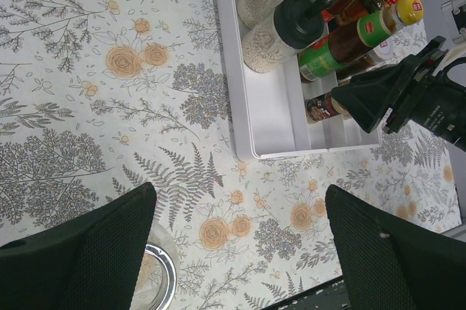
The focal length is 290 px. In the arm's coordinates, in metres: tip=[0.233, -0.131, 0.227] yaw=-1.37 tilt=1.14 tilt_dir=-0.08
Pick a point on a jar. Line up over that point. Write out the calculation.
Jar: pixel (290, 28)
Going straight down, the gripper lands at: (148, 197)
Offset right in the image ~ 0.130 m
Offset up in the image ~ 0.198 m
Image right, in the arm's axes = (cos(yaw), sin(yaw)) = (cos(-1.37), sin(-1.37)) = (0.199, -0.980)
Image up, in the arm's axes = (-sin(yaw), cos(yaw)) = (0.980, 0.199)
Move = offset right * image right + offset up * image up = 0.130 * (0.199, -0.980) + 0.198 * (0.980, 0.199) = (0.220, -0.088) m
Goal = tip + move = (0.233, -0.131) + (0.220, -0.088) = (0.453, -0.219) m
Distance to move = sqrt(0.220**2 + (-0.088)**2) = 0.237 m
Lined up before moving (within 0.02 m)? 0.237 >= 0.02, so no
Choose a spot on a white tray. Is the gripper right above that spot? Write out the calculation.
White tray: pixel (274, 134)
Going straight down, the gripper lands at: (148, 197)
Offset right in the image ~ 0.179 m
Offset up in the image ~ 0.097 m
Image right, in the arm's axes = (cos(yaw), sin(yaw)) = (cos(-1.37), sin(-1.37)) = (0.199, -0.980)
Image up, in the arm's axes = (-sin(yaw), cos(yaw)) = (0.980, 0.199)
Move = offset right * image right + offset up * image up = 0.179 * (0.199, -0.980) + 0.097 * (0.980, 0.199) = (0.131, -0.156) m
Goal = tip + move = (0.233, -0.131) + (0.131, -0.156) = (0.364, -0.287) m
Distance to move = sqrt(0.131**2 + (-0.156)**2) = 0.204 m
Lined up (within 0.02 m)? 0.204 >= 0.02, so no
